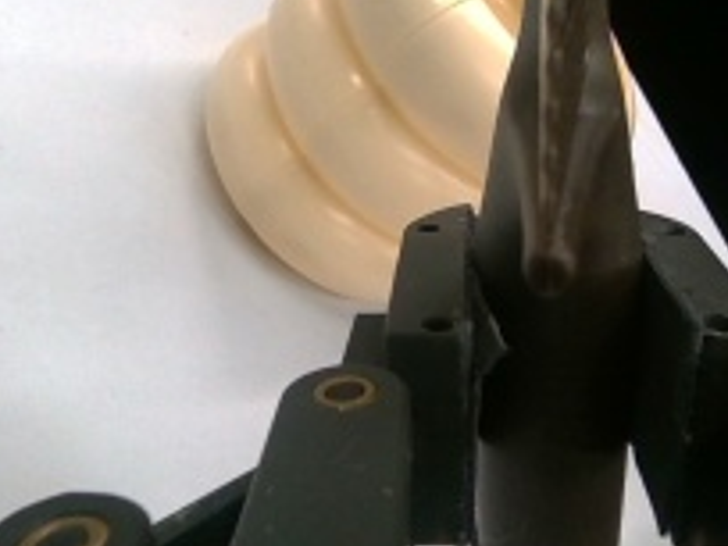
The distance from the camera to pixel (33, 472) comes out to 17 centimetres.
The camera is separated from pixel (476, 372) by 9 centimetres.
When pixel (726, 405) and pixel (194, 98) are compared by distance to the camera, the closer is pixel (726, 405).
The actual distance between pixel (362, 169) and pixel (33, 383) is close to 9 centimetres.
Pixel (362, 169) appears at a camera distance of 20 centimetres.
The distance between the lens and pixel (33, 383) is 18 centimetres.
